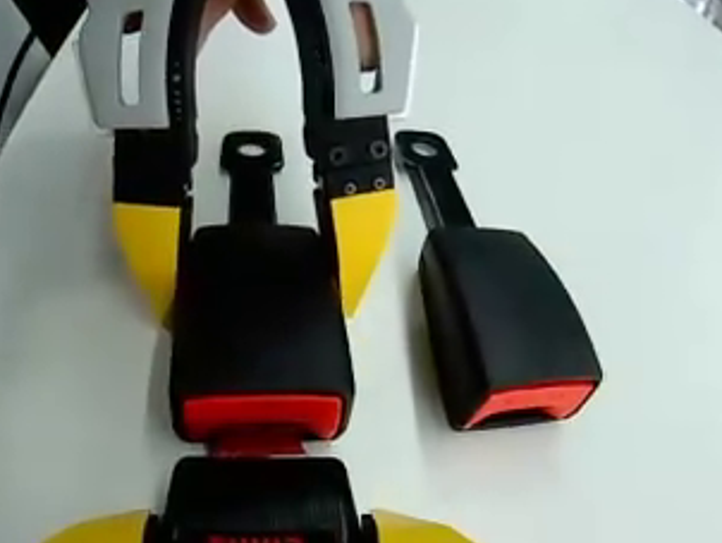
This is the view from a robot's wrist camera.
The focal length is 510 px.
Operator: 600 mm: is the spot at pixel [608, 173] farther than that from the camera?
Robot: No
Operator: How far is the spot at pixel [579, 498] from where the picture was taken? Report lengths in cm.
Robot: 15.6 cm
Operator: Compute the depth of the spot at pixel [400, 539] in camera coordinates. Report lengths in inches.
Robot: 3.7 in
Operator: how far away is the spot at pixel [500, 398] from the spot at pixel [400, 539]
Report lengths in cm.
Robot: 6.1 cm
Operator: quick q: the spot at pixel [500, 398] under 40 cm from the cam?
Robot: Yes
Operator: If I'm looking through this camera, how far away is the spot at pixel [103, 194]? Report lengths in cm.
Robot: 20.3 cm
